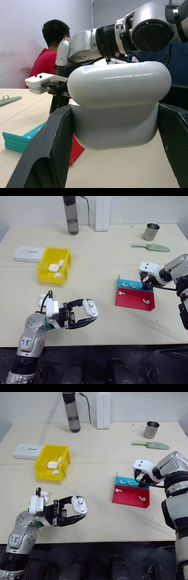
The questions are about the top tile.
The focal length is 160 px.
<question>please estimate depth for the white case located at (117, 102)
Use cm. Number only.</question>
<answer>7.9</answer>
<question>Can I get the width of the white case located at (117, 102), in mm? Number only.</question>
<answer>49</answer>
